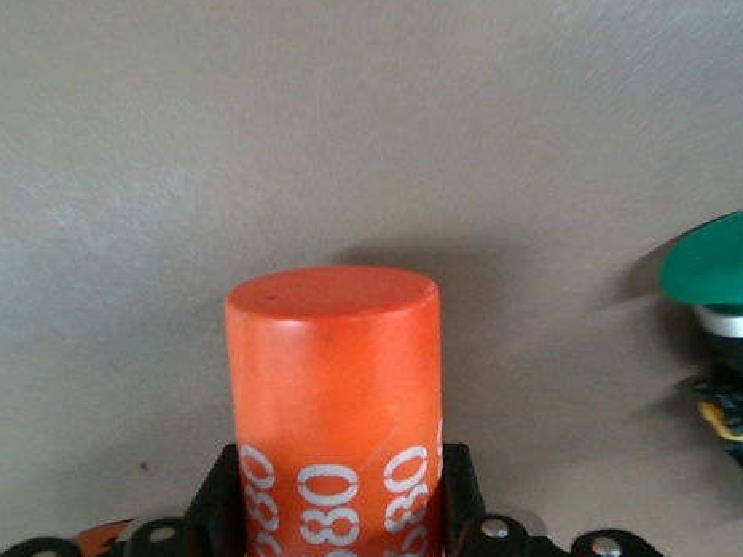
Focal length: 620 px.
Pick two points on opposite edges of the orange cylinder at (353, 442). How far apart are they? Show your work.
True span ≈ 4.3 cm
Edges: (238, 444), (441, 441)
Span in the image = √((441 - 238)² + (444 - 441)²) = 203 px
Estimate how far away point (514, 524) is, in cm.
11.6
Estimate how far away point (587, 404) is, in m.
0.169
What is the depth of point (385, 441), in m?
0.123
